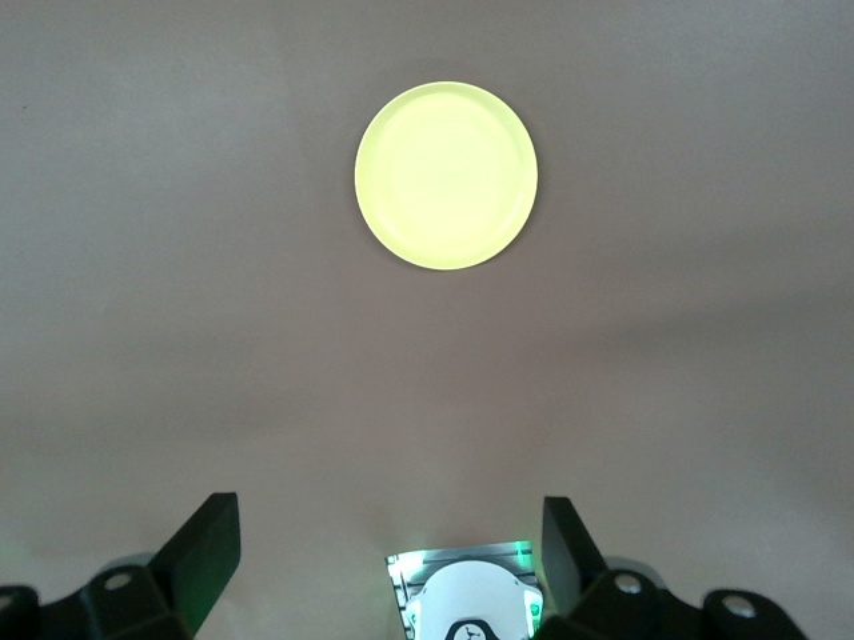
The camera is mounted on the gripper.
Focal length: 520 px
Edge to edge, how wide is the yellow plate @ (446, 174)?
approximately 18.6 centimeters
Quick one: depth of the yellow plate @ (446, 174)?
approximately 53.4 centimeters
